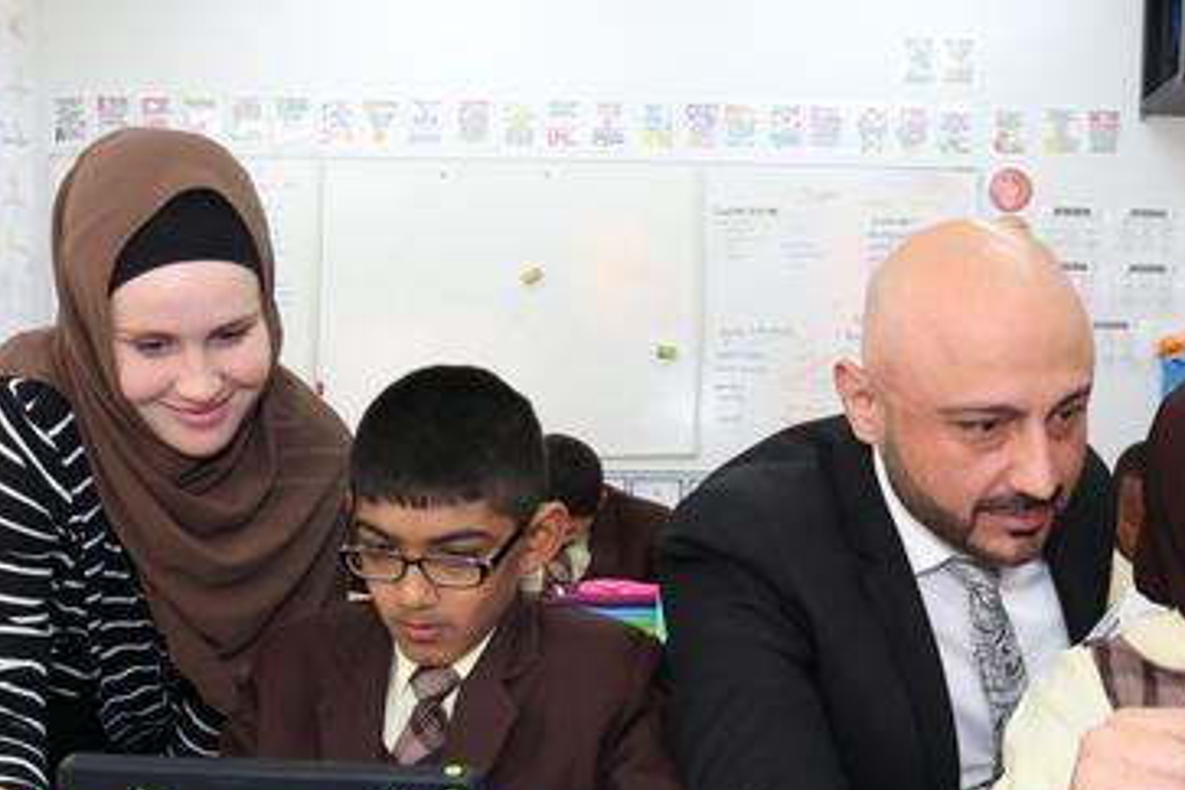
If I'm looking through this camera, how far away is the woman wearing brown hijab at <112, 517> (feet)? A rough figure will do.
6
What's the distance to the black-framed glasses at <426, 563> from the camera position (feet)? A rough figure will do.
5
Checking: how far is the boy with glasses at <488, 706> from my camera right now (feet)? A rough figure will do.
5
How far into the scene is the surface at <145, 190>, counting from the camera (feet)? A rough figure will do.
6
is the camera less than 10 feet away from the surface at <984, 514>
Yes.
